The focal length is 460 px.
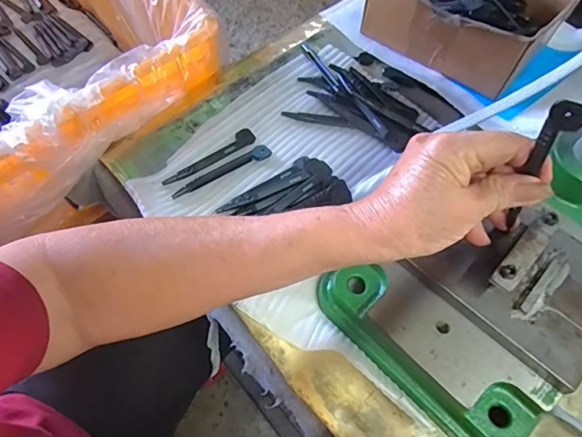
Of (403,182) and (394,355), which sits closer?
(403,182)

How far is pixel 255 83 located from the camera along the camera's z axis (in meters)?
0.458

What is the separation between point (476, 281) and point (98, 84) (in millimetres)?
344

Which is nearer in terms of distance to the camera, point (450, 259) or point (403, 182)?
point (403, 182)

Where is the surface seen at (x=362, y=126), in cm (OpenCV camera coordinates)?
(6.5, -8.6, 43.6)

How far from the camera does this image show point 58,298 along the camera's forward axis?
0.826ft

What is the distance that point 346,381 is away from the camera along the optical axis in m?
0.338

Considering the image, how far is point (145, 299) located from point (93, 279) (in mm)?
33

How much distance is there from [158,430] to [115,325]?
0.225 meters

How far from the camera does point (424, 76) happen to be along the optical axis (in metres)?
0.461

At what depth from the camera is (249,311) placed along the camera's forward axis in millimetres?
340

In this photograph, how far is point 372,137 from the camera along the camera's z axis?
0.435 m

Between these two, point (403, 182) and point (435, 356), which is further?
point (435, 356)

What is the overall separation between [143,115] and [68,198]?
10.9cm

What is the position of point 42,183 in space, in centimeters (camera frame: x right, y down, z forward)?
(-21.9, -3.1, 38.4)

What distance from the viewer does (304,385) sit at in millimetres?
330

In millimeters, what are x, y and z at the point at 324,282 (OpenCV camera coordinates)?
(24, 48, 361)

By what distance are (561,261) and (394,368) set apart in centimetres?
13.6

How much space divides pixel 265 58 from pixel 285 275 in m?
0.283

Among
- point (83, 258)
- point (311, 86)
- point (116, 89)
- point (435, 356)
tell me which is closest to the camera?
point (83, 258)

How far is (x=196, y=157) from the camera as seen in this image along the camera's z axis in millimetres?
409

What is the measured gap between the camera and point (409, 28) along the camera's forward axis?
453mm

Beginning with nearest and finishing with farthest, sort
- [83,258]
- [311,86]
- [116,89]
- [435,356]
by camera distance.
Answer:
[83,258], [435,356], [116,89], [311,86]
